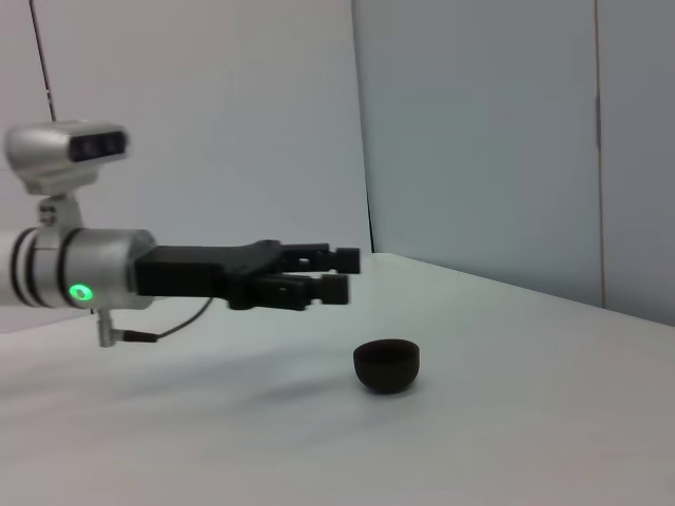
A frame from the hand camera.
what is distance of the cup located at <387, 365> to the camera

0.468 meters.

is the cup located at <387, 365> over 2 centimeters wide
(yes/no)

Yes.

